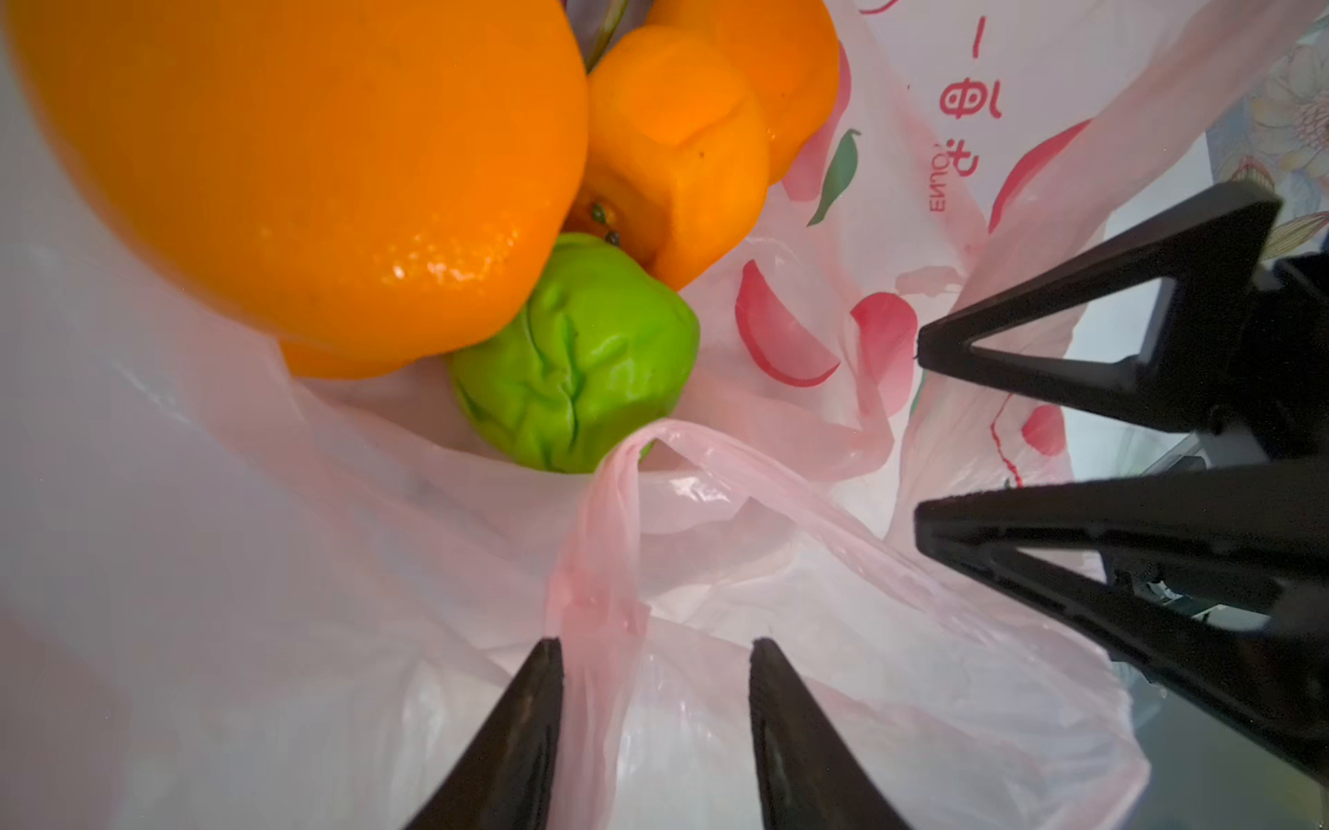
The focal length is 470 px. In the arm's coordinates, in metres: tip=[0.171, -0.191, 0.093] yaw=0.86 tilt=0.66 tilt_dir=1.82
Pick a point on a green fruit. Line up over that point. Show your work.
Green fruit: at (576, 351)
Where the gripper would land: (558, 565)
Gap right in the picture ≈ -0.012 m (measured in the arm's xy plane; from this camera angle, the point appears right of the landing spot)
Gap up in the picture ≈ 0.064 m
Picture right, in the arm's axes = (cos(yaw), sin(yaw)) = (cos(0.86), sin(0.86)) = (0.652, 0.758)
Picture up, in the arm's axes = (-sin(yaw), cos(yaw)) = (-0.758, 0.652)
Move = gap right × picture right + gap up × picture up = -0.012 × (0.652, 0.758) + 0.064 × (-0.758, 0.652) = (-0.056, 0.033) m
Goal = tip + move = (0.171, -0.191) + (-0.056, 0.033) = (0.115, -0.158) m
Length of the move = √((-0.056)² + 0.033²) = 0.065 m
Lined up before the move (within 0.02 m)? 0.065 ≥ 0.02, so no
